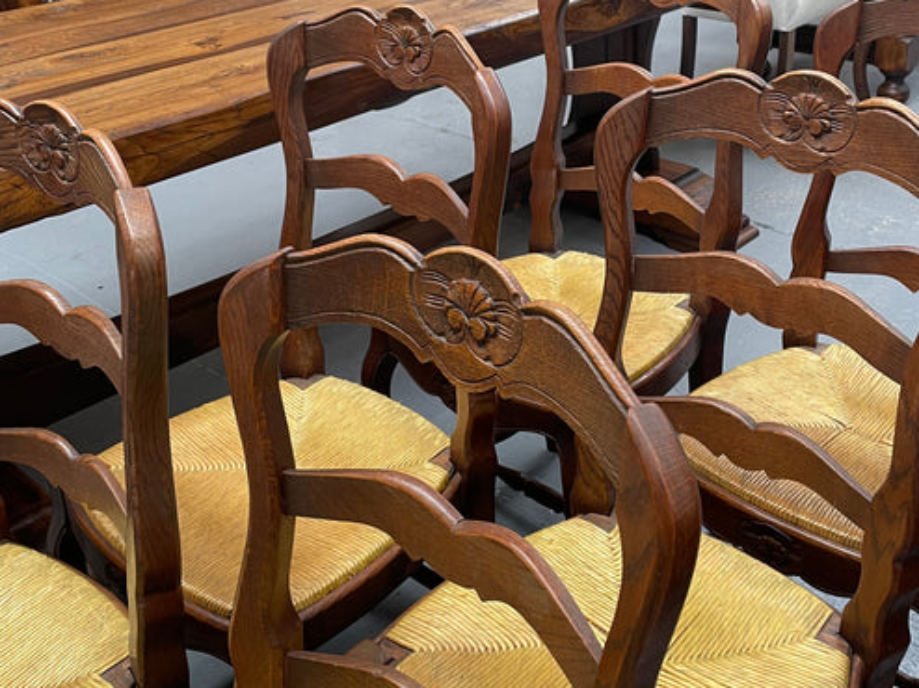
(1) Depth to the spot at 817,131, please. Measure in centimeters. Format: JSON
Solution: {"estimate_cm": 196}
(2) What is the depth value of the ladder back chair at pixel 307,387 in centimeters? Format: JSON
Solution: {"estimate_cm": 229}
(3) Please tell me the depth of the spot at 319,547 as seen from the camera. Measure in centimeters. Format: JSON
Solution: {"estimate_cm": 204}
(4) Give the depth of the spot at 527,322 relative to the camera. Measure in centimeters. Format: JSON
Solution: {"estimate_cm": 169}
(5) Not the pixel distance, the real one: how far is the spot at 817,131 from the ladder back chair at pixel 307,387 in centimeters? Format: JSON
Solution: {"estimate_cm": 90}
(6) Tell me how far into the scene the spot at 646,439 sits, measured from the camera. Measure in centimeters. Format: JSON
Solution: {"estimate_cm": 163}
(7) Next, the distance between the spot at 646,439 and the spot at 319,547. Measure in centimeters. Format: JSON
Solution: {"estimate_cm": 63}
